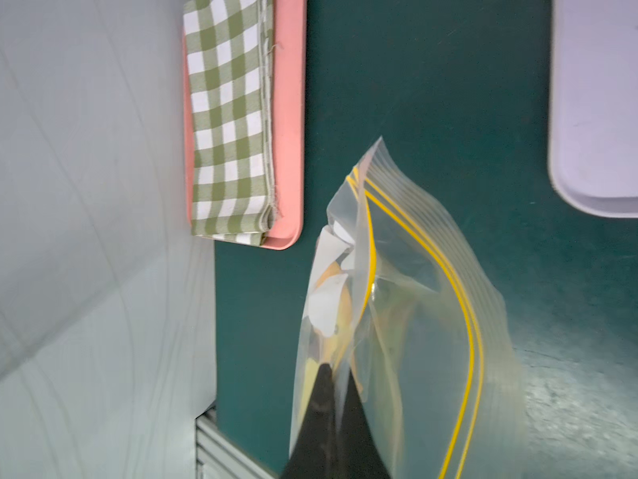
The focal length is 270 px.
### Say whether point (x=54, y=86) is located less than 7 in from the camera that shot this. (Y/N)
N.

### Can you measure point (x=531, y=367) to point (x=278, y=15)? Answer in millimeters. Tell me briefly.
Going straight from point (x=531, y=367) to point (x=278, y=15) covers 403 mm.

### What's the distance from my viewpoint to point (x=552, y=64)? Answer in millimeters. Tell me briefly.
Relative to the camera, point (x=552, y=64) sits at a depth of 171 mm.

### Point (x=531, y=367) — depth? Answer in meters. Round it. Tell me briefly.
Seen from the camera, point (x=531, y=367) lies at a depth of 0.20 m.

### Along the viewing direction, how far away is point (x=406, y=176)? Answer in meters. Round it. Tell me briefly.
Seen from the camera, point (x=406, y=176) lies at a depth of 0.24 m.

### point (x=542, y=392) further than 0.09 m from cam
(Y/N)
Y.

